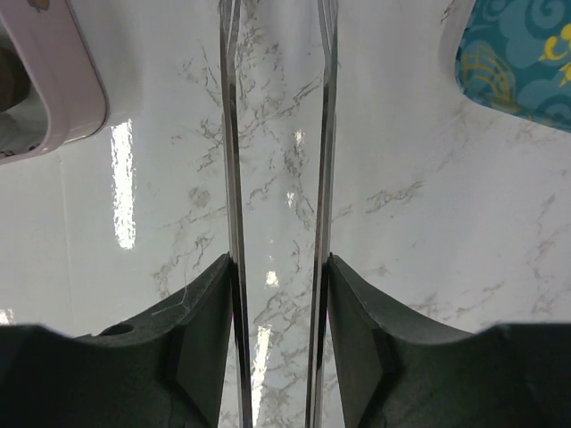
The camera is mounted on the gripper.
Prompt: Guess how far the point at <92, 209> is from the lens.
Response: 8.3 inches

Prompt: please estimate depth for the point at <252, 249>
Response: 9.0 inches

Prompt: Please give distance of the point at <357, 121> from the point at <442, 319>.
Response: 6.6 inches

